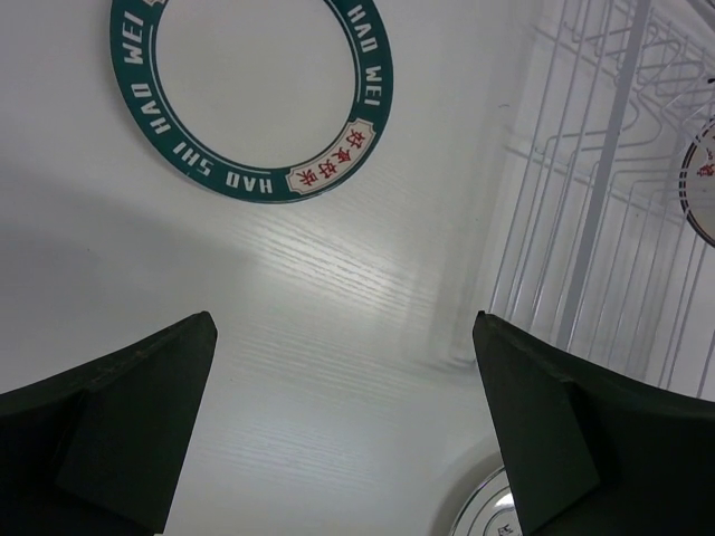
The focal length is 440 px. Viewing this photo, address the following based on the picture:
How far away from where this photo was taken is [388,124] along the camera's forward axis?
337 millimetres

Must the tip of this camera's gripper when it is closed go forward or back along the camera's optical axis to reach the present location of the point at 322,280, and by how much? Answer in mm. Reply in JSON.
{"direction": "forward", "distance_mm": 178}

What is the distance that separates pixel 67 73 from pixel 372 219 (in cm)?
21.3

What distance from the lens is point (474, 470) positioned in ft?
1.339

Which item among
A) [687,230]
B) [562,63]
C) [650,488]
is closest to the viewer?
[650,488]

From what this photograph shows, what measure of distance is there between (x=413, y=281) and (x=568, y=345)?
0.190 metres

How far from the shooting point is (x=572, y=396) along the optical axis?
83 mm

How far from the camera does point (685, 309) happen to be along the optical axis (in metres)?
0.518

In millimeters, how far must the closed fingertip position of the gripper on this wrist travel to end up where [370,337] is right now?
204

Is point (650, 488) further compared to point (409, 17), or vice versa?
point (409, 17)

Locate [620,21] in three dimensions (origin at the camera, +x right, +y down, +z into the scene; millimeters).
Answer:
(256, -244, 428)

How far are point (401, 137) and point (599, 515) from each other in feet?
0.994

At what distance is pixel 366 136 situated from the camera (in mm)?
321

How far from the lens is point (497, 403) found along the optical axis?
12.8cm

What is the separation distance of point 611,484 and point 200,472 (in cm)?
30.1

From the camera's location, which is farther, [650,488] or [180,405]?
[180,405]

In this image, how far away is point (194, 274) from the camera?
291mm

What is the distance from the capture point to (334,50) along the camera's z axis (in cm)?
31.1

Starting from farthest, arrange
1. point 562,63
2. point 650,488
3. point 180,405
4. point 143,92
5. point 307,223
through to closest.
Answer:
point 562,63 > point 307,223 > point 143,92 > point 180,405 > point 650,488

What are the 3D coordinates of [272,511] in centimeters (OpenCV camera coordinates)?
(-6.8, 18.5, 33.0)

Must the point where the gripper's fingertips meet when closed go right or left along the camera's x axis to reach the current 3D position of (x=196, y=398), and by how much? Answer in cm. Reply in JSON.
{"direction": "left", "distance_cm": 4.5}

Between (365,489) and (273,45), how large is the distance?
0.348 metres

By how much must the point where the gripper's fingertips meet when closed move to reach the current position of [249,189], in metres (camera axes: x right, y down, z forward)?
(-0.068, -0.071, 0.142)

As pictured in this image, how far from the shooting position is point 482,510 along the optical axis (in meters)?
0.414

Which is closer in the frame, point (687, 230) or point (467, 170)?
point (467, 170)

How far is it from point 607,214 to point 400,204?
24.3 centimetres

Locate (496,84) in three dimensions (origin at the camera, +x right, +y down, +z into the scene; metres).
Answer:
(0.116, -0.159, 0.375)
